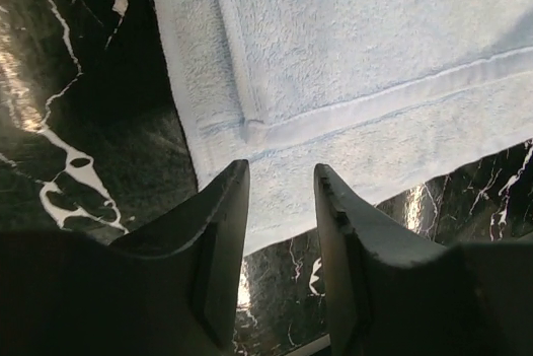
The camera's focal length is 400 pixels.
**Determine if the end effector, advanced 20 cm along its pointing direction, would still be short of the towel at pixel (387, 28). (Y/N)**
N

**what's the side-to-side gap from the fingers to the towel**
5.1 cm right, approximately.

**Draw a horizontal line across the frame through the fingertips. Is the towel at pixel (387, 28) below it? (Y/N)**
N.

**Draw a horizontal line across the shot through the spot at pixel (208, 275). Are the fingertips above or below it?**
In the shot, the fingertips are above the spot at pixel (208, 275).

